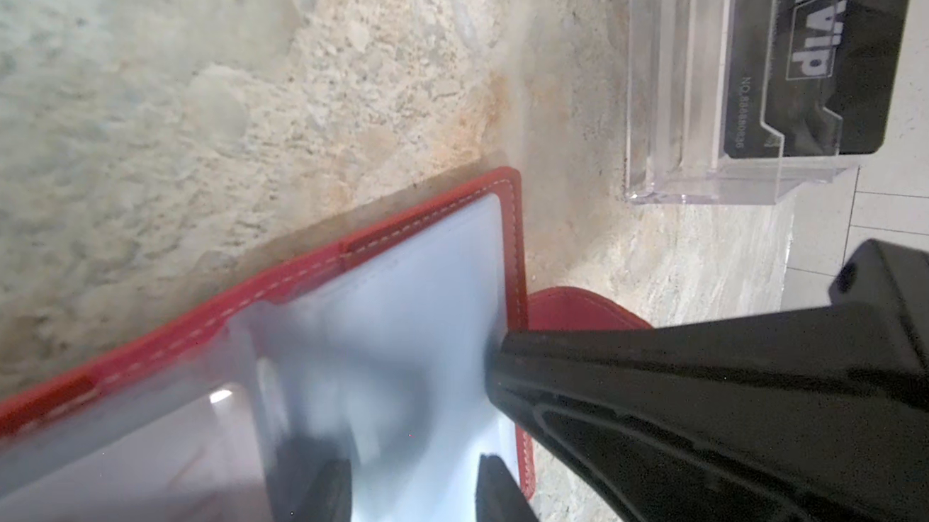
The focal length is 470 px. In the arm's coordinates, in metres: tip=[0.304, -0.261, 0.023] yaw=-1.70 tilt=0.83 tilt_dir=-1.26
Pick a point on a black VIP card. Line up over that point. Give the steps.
Black VIP card: pixel (818, 30)
Spot straight below the gripper: (378, 455)
Gap right in the image ≈ 0.175 m
Gap up in the image ≈ 0.098 m
Image right, in the arm's axes = (cos(yaw), sin(yaw)) = (cos(-1.70), sin(-1.70)) = (-0.129, -0.992)
Image up, in the arm's axes = (-sin(yaw), cos(yaw)) = (0.992, -0.129)
Move = gap right × image right + gap up × image up = 0.175 × (-0.129, -0.992) + 0.098 × (0.992, -0.129) = (0.075, -0.186) m
Goal = tip + move = (0.304, -0.261) + (0.075, -0.186) = (0.379, -0.447) m
Length of the move = √(0.075² + (-0.186)²) = 0.201 m
Lined up to begin with (within 0.02 m)? 0.201 ≥ 0.02, so no
